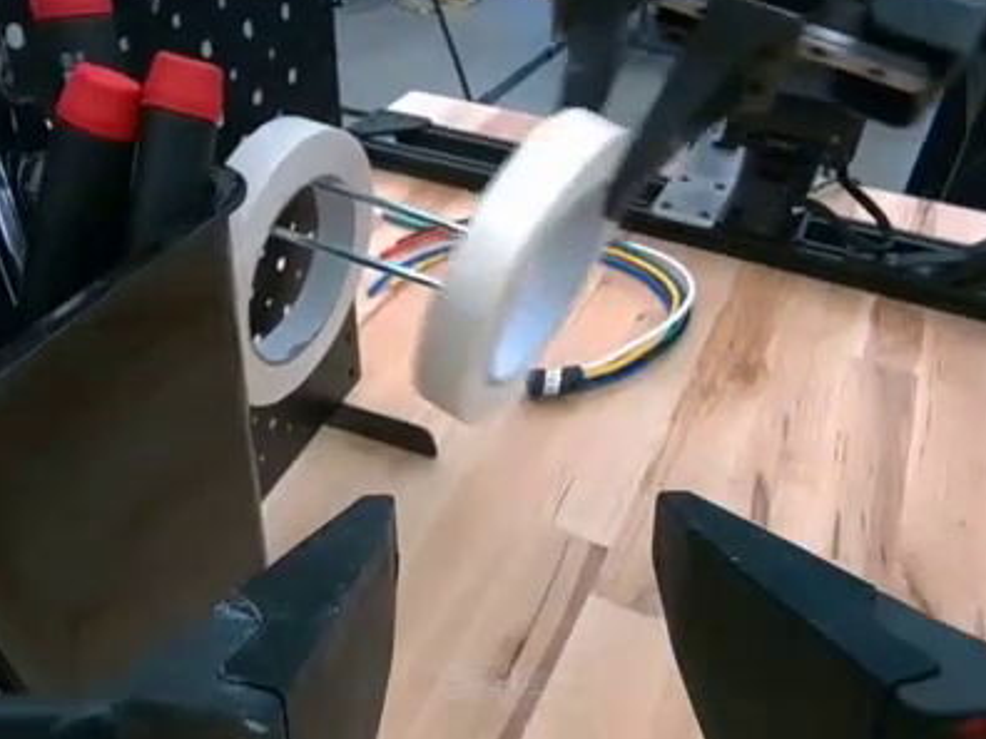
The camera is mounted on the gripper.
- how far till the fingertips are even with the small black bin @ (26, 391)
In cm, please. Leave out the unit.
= 2.7
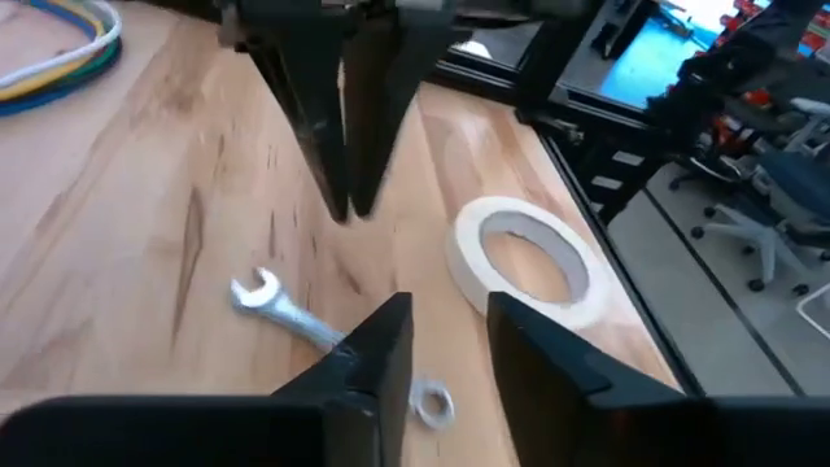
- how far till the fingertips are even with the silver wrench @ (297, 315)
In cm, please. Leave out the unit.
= 8.5
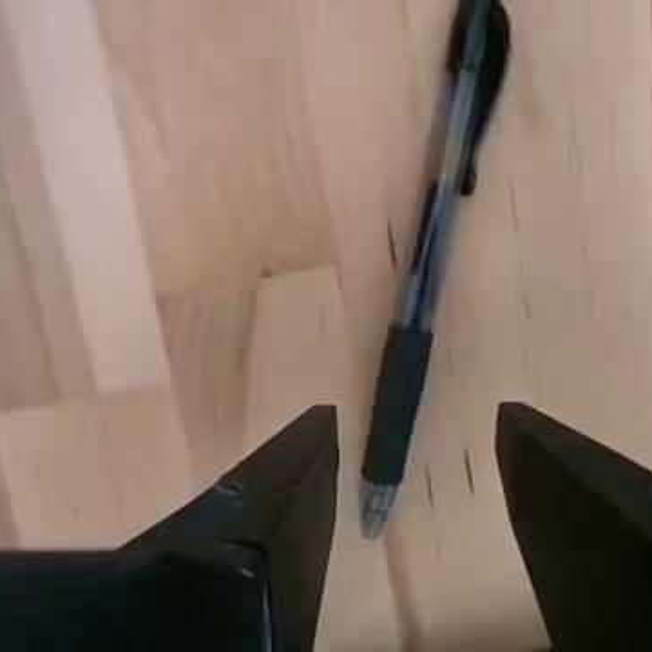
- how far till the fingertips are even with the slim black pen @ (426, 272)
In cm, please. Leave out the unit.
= 4.4
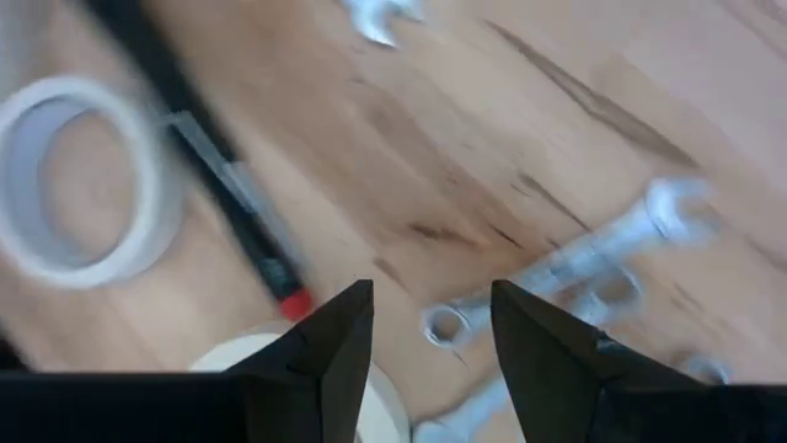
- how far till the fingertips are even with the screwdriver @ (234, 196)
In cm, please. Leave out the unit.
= 8.0
